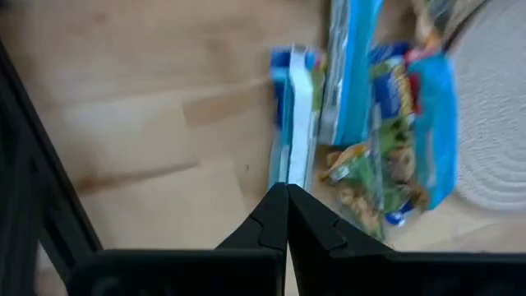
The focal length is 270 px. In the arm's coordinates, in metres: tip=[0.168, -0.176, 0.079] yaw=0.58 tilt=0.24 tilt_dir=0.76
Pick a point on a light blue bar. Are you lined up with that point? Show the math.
Light blue bar: pixel (289, 116)
Spot straight below the gripper: (253, 145)
Gap right in the image ≈ 0.020 m
Gap up in the image ≈ 0.022 m
Image right, in the arm's axes = (cos(yaw), sin(yaw)) = (cos(0.58), sin(0.58)) = (0.836, 0.548)
Image up, in the arm's axes = (-sin(yaw), cos(yaw)) = (-0.548, 0.836)
Move = gap right * image right + gap up * image up = 0.020 * (0.836, 0.548) + 0.022 * (-0.548, 0.836) = (0.005, 0.029) m
Target = tip + move = (0.168, -0.176) + (0.005, 0.029) = (0.173, -0.147) m
Length of the move = sqrt(0.005^2 + 0.029^2) = 0.029 m
Lined up (within 0.02 m)? 0.029 >= 0.02, so no
